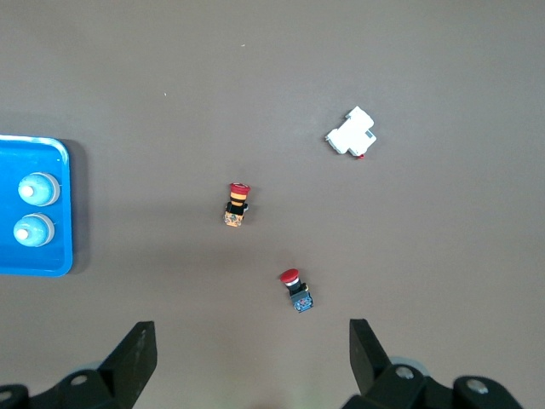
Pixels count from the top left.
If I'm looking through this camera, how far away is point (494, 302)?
650 mm
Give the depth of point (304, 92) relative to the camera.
599 mm
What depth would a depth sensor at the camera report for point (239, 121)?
609 mm
